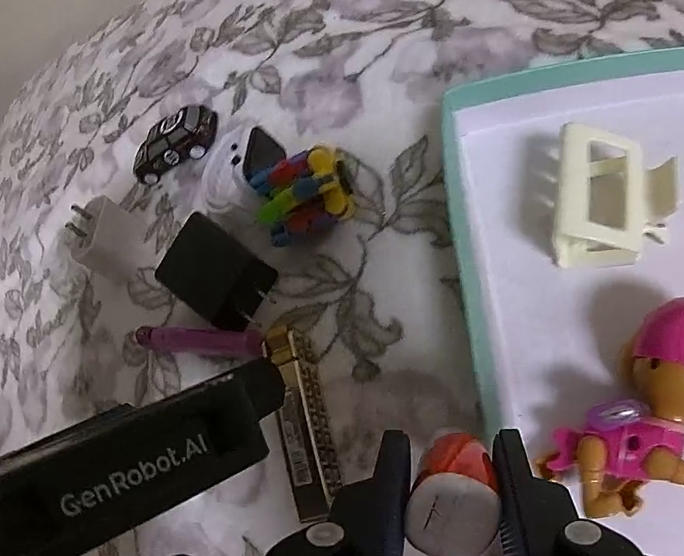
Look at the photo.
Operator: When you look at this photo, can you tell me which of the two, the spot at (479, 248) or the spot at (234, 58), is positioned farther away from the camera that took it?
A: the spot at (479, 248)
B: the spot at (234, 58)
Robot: B
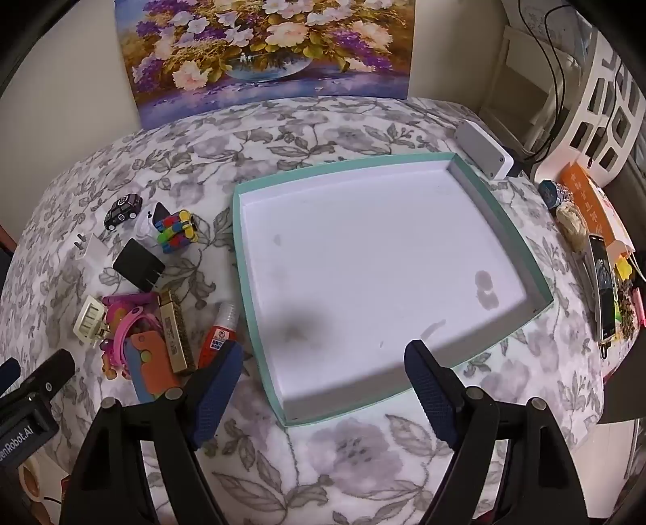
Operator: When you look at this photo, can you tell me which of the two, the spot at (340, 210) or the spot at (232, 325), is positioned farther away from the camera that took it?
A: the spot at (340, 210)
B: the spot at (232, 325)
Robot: A
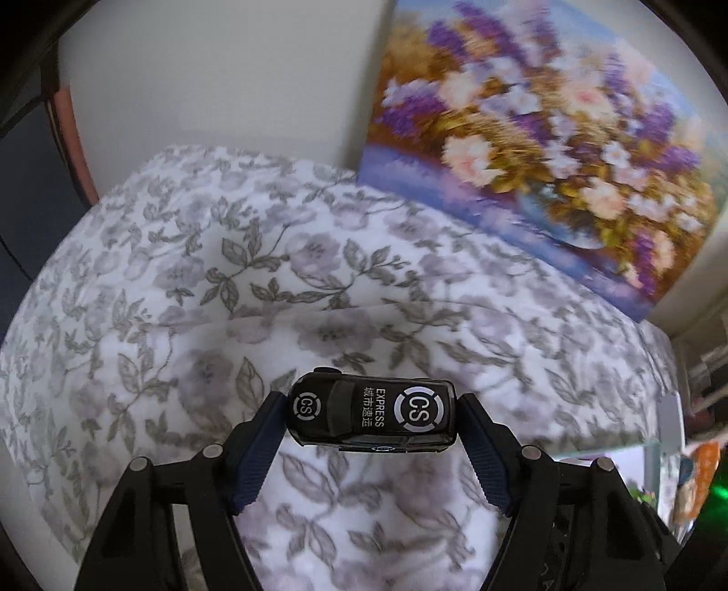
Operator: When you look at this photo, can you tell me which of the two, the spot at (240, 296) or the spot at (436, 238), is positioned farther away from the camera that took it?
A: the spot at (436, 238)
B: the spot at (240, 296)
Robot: A
